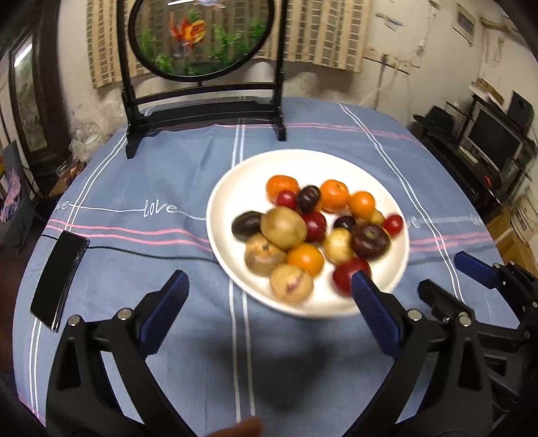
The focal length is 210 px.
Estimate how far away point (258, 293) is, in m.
0.17
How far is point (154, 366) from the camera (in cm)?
13.7
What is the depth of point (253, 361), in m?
0.15
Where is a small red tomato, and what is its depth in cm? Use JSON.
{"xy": [393, 223], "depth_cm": 22.3}
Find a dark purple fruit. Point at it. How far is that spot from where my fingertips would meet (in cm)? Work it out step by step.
Where the fingertips would meet: pixel (268, 267), depth: about 13.1 cm
Dark purple fruit: pixel (309, 196), depth: about 21.6 cm
Ahead = object depth - fingertip depth = 21.6 - 13.1 = 8.5 cm
Right of the fingertips: about 4.3 cm
Down from the fingertips: about -5.3 cm
Straight-line distance = sqrt(ahead^2 + right^2 + down^2) = sqrt(8.5^2 + 4.3^2 + (-5.3)^2) = 10.9 cm
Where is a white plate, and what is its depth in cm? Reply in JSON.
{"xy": [239, 192], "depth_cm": 27.7}
